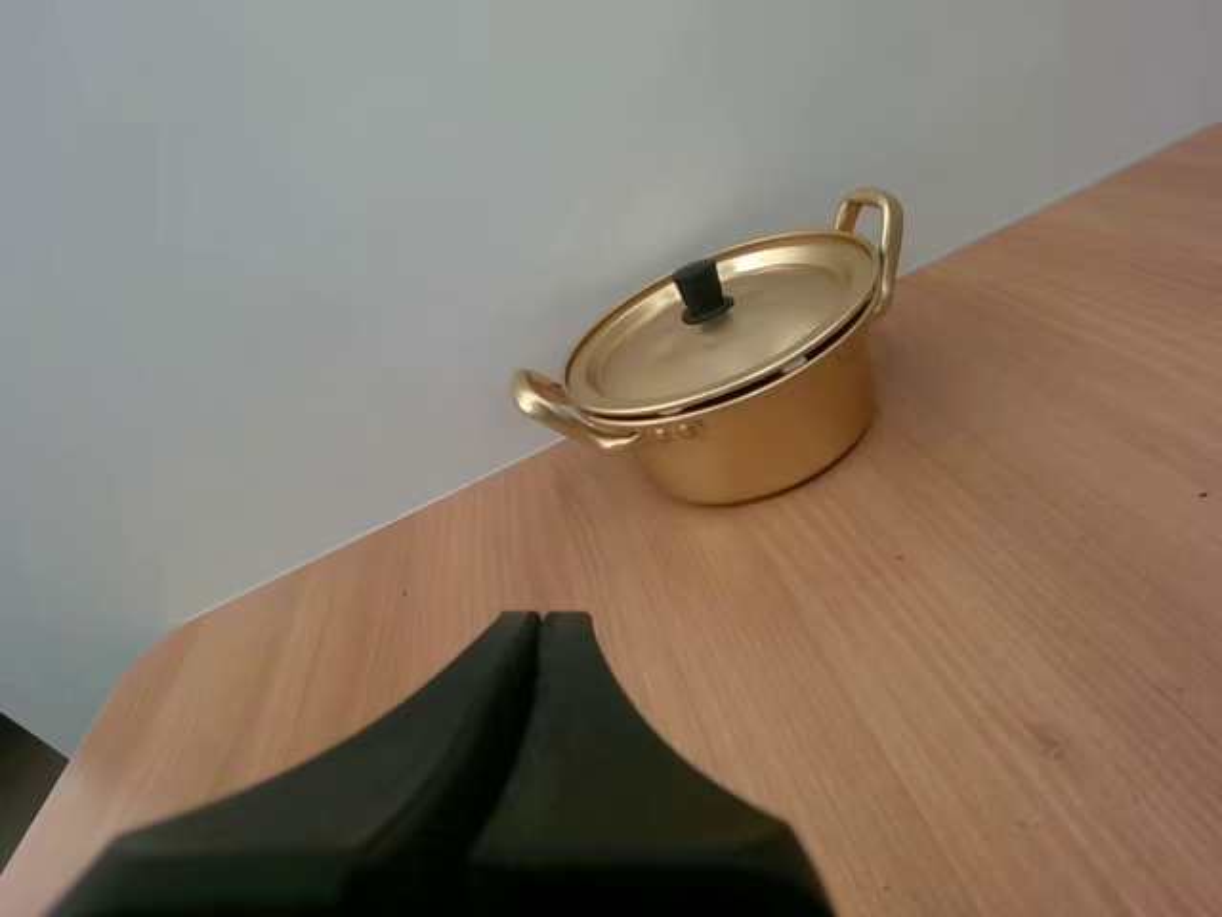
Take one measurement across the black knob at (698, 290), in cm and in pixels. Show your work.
Actual size ≈ 2.8 cm
Edges: (687, 267), (711, 318)
Apparent size = √((711 − 687)² + (318 − 267)²) = 56 px
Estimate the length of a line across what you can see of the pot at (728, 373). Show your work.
Actual size ≈ 11.9 cm
Edges: (690, 264), (789, 485)
Apparent size = √((789 − 690)² + (485 − 264)²) = 242 px
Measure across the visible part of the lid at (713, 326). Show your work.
Actual size ≈ 16.5 cm
Edges: (565, 383), (880, 264)
Apparent size = √((880 − 565)² + (383 − 264)²) = 337 px
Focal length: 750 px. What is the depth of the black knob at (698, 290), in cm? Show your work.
Distance from the camera = focal length × actual size ÷ apparent size = 750 × 2.8 ÷ 56 = 37.5 cm
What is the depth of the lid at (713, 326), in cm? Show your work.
Distance from the camera = focal length × actual size ÷ apparent size = 750 × 16.5 ÷ 337 = 36.7 cm
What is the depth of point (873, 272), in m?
0.342
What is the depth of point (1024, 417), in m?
0.334
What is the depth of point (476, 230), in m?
0.439
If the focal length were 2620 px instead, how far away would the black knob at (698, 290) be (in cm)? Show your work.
Distance from the camera = focal length × actual size ÷ apparent size = 2620 × 2.8 ÷ 56 = 131.0 cm
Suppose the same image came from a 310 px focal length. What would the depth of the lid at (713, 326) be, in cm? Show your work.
Distance from the camera = focal length × actual size ÷ apparent size = 310 × 16.5 ÷ 337 = 15.2 cm
